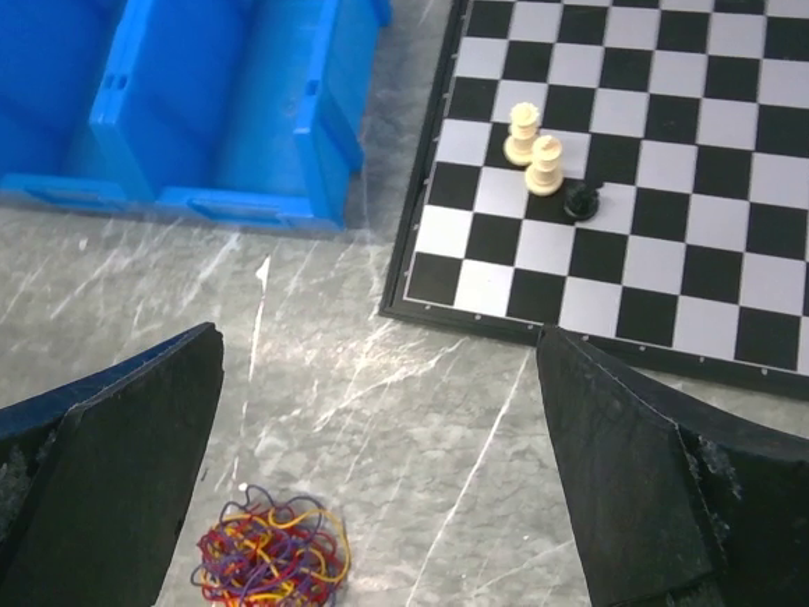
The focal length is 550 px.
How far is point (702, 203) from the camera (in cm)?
36.4
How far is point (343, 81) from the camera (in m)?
0.384
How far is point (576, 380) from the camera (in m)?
0.118
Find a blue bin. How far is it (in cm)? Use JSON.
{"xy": [230, 103], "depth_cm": 48.3}
